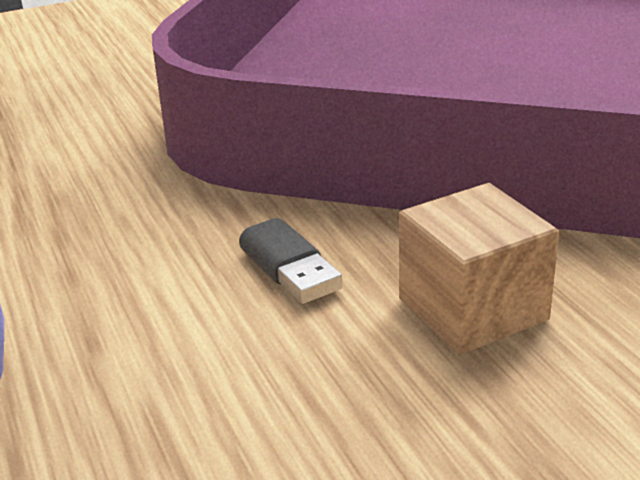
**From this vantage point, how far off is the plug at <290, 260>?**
24.7 cm

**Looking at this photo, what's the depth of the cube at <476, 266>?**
21.1 cm

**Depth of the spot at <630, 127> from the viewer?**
24.6 cm

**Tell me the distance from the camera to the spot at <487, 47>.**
37.5 cm

